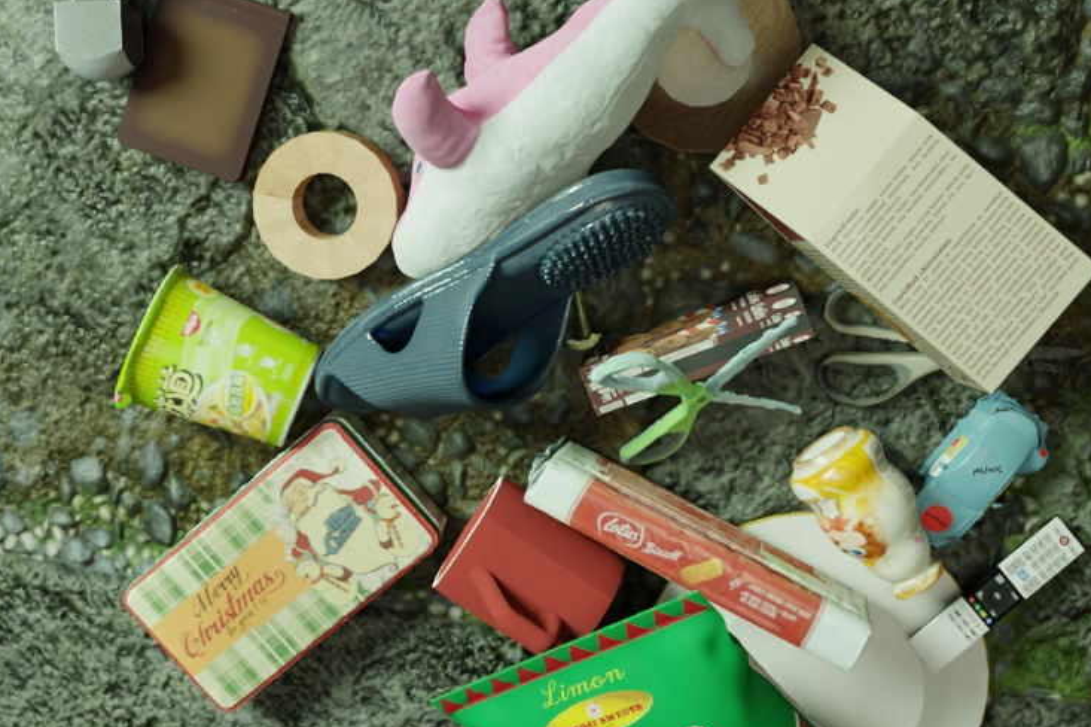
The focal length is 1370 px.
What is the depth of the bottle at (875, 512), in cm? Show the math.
Edge pixels: (816, 439), (925, 590)
Actual span: about 11.7 cm
Span in pixels = sqrt((925 - 816)^2 + (590 - 439)^2) = 186 px
Depth = focal length * actual span / span in pixels = 1370 * 11.7 / 186 = 86.2 cm
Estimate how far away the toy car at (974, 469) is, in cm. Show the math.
Edge pixels: (922, 527), (1043, 423)
Actual span: about 10.1 cm
Span in pixels = sqrt((1043 - 922)^2 + (527 - 423)^2) = 160 px
Depth = focal length * actual span / span in pixels = 1370 * 10.1 / 160 = 86.5 cm
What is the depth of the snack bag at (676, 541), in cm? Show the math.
Edge pixels: (532, 463), (865, 640)
Actual span: about 23.6 cm
Span in pixels = sqrt((865 - 532)^2 + (640 - 463)^2) = 377 px
Depth = focal length * actual span / span in pixels = 1370 * 23.6 / 377 = 85.8 cm
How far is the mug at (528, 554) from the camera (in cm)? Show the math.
Edge pixels: (462, 530), (599, 625)
Actual span: about 10.5 cm
Span in pixels = sqrt((599 - 462)^2 + (625 - 530)^2) = 167 px
Depth = focal length * actual span / span in pixels = 1370 * 10.5 / 167 = 86.1 cm
